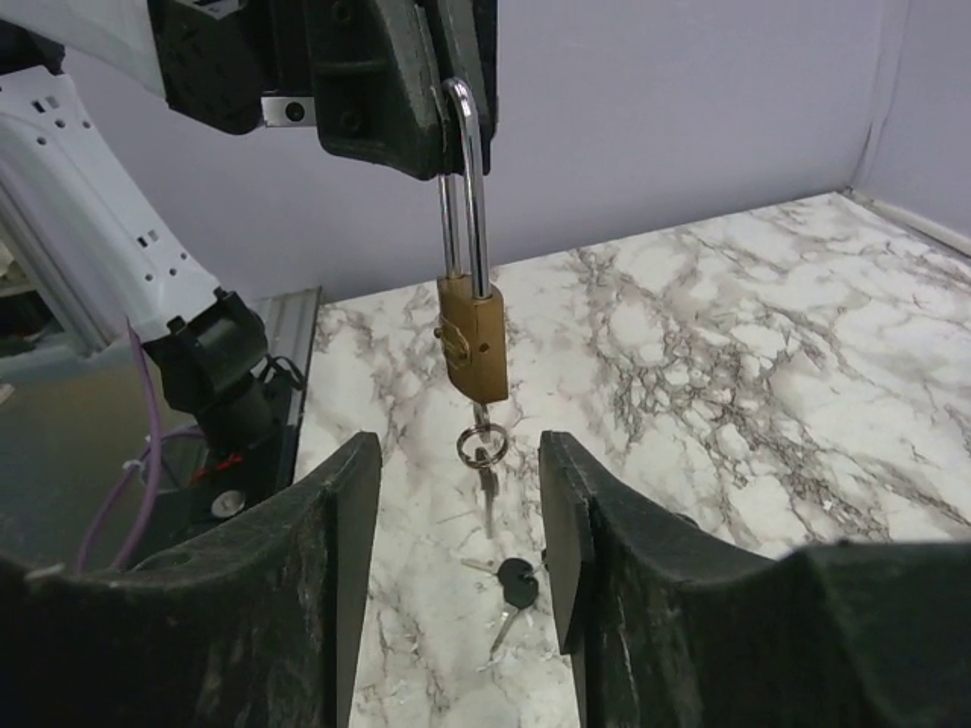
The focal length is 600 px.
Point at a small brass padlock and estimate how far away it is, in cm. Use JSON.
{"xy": [471, 329], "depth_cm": 14.1}
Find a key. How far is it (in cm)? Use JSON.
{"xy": [521, 590], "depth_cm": 39.4}
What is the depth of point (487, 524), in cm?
45.2
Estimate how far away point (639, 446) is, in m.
0.49
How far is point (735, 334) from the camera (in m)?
0.58
